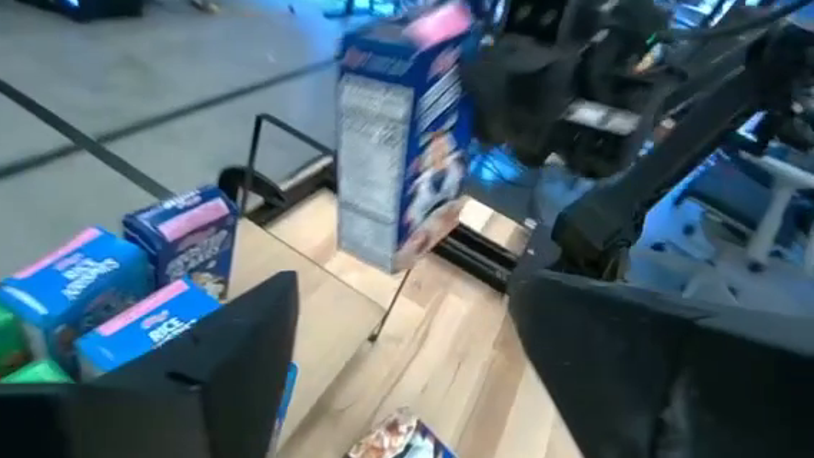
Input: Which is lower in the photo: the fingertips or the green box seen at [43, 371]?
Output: the green box seen at [43, 371]
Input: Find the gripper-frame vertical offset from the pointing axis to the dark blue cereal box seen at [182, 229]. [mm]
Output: down by 65
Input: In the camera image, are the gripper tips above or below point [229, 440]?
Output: above
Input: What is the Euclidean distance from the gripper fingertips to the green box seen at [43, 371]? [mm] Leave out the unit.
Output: 197
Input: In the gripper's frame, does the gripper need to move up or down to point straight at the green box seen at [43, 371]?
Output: down
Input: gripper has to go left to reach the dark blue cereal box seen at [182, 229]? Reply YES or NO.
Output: YES
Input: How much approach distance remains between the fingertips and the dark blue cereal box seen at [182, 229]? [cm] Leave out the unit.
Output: 19.4
